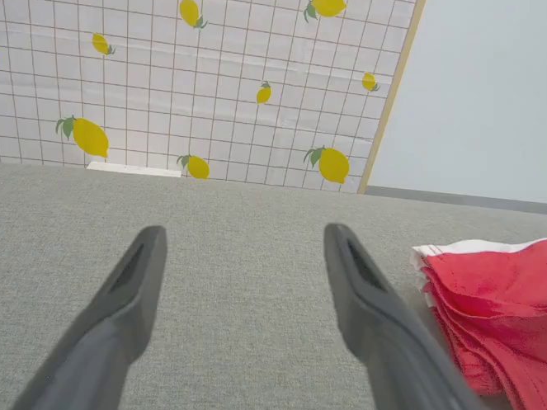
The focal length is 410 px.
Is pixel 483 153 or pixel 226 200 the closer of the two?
pixel 226 200

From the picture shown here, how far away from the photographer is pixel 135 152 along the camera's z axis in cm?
92.4

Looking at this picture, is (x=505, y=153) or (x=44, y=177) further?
(x=505, y=153)

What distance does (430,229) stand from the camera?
439 mm

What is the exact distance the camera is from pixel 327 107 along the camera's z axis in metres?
0.938

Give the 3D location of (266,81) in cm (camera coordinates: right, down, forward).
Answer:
(-1.6, -27.4, 89.0)

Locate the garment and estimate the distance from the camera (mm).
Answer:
[542, 339], 243 mm

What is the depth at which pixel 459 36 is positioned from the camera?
1037mm

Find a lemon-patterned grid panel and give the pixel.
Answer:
(115, 50)

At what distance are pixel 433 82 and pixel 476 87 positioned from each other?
12.1cm

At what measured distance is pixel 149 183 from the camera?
420 mm

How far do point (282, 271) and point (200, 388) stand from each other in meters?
0.122

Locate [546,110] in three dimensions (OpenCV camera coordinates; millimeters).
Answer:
(752, -264, 1182)

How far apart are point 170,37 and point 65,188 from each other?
54.7 cm

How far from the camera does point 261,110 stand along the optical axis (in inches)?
36.19

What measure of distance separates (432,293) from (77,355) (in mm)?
256

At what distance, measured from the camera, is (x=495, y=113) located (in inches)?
45.75

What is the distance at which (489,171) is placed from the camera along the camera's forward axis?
1257 millimetres

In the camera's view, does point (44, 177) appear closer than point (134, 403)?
No
